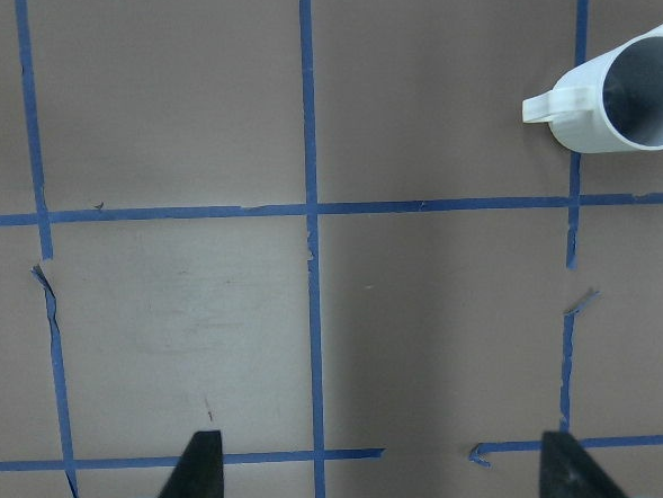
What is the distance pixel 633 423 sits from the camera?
50.7 cm

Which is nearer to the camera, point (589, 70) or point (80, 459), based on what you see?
point (589, 70)

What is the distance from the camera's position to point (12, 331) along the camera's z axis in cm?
48.8

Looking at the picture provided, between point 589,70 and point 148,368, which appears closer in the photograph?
point 589,70

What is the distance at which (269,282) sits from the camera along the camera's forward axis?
484 mm

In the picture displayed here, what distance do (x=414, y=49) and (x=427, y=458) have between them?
1.264 ft

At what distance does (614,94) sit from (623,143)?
0.360ft

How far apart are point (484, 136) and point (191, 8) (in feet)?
0.915

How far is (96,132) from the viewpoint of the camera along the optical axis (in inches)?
18.27

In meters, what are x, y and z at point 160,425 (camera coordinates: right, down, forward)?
(-0.165, 0.170, 0.503)

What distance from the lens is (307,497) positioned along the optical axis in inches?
20.27

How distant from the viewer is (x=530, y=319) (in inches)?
19.36

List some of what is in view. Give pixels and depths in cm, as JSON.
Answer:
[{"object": "cup", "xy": [627, 95], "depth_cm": 45.3}]

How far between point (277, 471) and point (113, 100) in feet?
1.242

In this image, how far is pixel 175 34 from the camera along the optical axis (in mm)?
453

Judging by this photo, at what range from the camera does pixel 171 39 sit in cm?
45.4

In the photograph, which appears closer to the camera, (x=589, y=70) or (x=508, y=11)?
(x=589, y=70)

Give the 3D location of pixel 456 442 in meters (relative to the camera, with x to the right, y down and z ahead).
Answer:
(0.123, 0.190, 0.508)
